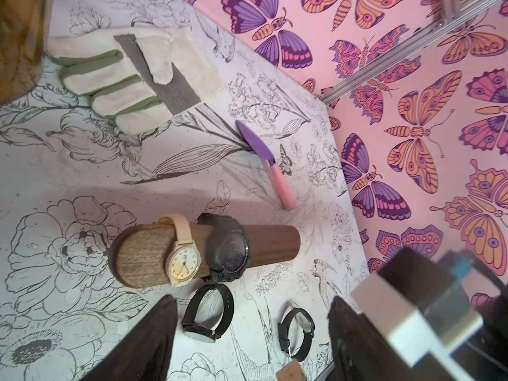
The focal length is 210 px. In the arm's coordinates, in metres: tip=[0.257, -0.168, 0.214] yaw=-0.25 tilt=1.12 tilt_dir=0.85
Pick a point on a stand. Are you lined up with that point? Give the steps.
Stand: at (276, 245)
Spot straight below the gripper: (122, 304)
Offset right in the image ≈ 0.155 m
Offset up in the image ≈ 0.067 m
Image right, in the arm's axes = (cos(yaw), sin(yaw)) = (cos(-0.25), sin(-0.25)) = (0.969, -0.247)
Image up, in the arm's axes = (-sin(yaw), cos(yaw)) = (0.247, 0.969)
Move = offset right · image right + offset up · image up = 0.155 · (0.969, -0.247) + 0.067 · (0.247, 0.969) = (0.167, 0.027) m
Goal = tip + move = (0.257, -0.168) + (0.167, 0.027) = (0.424, -0.141) m
Distance to move = √(0.167² + 0.027²) = 0.169 m
Lined up (within 0.02 m)? 0.169 ≥ 0.02, so no
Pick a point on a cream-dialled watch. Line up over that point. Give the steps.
Cream-dialled watch: at (182, 262)
Spot straight below the gripper: (122, 304)
Offset right in the image ≈ 0.018 m
Offset up in the image ≈ 0.031 m
Image right, in the arm's axes = (cos(yaw), sin(yaw)) = (cos(-0.25), sin(-0.25)) = (0.969, -0.247)
Image up, in the arm's axes = (-sin(yaw), cos(yaw)) = (0.247, 0.969)
Move = offset right · image right + offset up · image up = 0.018 · (0.969, -0.247) + 0.031 · (0.247, 0.969) = (0.025, 0.026) m
Goal = tip + move = (0.257, -0.168) + (0.025, 0.026) = (0.282, -0.142) m
Distance to move = √(0.025² + 0.026²) = 0.036 m
Lined up before moving (within 0.02 m)? 0.036 ≥ 0.02, so no
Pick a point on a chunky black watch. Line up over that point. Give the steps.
Chunky black watch: at (228, 253)
Spot straight below the gripper: (122, 304)
Offset right in the image ≈ 0.062 m
Offset up in the image ≈ 0.044 m
Image right, in the arm's axes = (cos(yaw), sin(yaw)) = (cos(-0.25), sin(-0.25)) = (0.969, -0.247)
Image up, in the arm's axes = (-sin(yaw), cos(yaw)) = (0.247, 0.969)
Move = offset right · image right + offset up · image up = 0.062 · (0.969, -0.247) + 0.044 · (0.247, 0.969) = (0.071, 0.027) m
Goal = tip + move = (0.257, -0.168) + (0.071, 0.027) = (0.328, -0.141) m
Distance to move = √(0.071² + 0.027²) = 0.076 m
Lined up before moving (within 0.02 m)? 0.076 ≥ 0.02, so no
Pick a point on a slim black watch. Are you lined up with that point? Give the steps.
Slim black watch: at (197, 332)
Spot straight below the gripper: (122, 304)
Offset right in the image ≈ 0.074 m
Offset up in the image ≈ -0.028 m
Image right, in the arm's axes = (cos(yaw), sin(yaw)) = (cos(-0.25), sin(-0.25)) = (0.969, -0.247)
Image up, in the arm's axes = (-sin(yaw), cos(yaw)) = (0.247, 0.969)
Move = offset right · image right + offset up · image up = 0.074 · (0.969, -0.247) + (-0.028) · (0.247, 0.969) = (0.065, -0.045) m
Goal = tip + move = (0.257, -0.168) + (0.065, -0.045) = (0.322, -0.213) m
Distance to move = √(0.065² + (-0.045)²) = 0.079 m
Lined up (within 0.02 m)? 0.079 ≥ 0.02, so no
